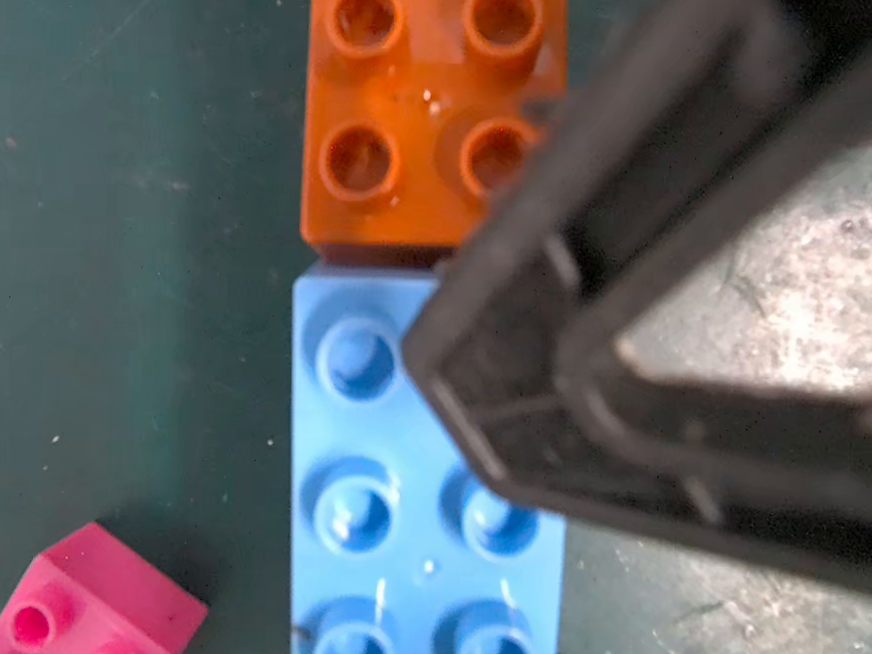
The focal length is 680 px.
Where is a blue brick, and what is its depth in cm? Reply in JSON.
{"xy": [424, 569], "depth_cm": 8.3}
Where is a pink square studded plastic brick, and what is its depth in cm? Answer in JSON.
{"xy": [96, 627], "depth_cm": 12.5}
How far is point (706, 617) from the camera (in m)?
0.134
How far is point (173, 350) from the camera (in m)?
0.139
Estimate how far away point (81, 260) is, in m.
0.139
